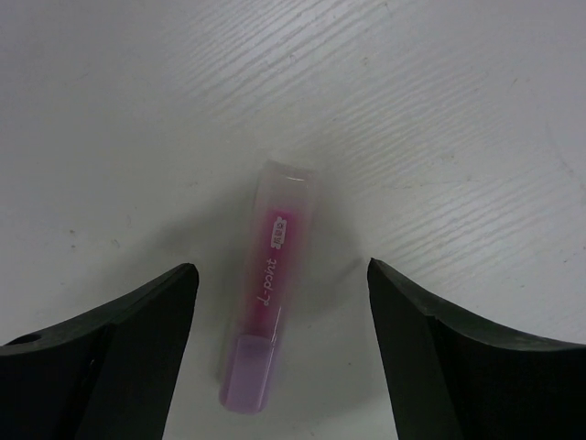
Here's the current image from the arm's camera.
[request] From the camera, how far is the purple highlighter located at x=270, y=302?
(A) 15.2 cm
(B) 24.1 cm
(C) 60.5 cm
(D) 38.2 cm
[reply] A
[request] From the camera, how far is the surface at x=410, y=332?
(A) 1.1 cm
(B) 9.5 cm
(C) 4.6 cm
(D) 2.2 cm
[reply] B
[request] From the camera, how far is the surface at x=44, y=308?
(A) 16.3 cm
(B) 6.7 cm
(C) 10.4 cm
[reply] A
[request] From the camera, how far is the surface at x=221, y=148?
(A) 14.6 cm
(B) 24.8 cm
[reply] A
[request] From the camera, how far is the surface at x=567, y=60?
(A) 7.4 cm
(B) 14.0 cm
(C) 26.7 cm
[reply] B
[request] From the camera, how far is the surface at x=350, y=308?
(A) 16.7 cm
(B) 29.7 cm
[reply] A
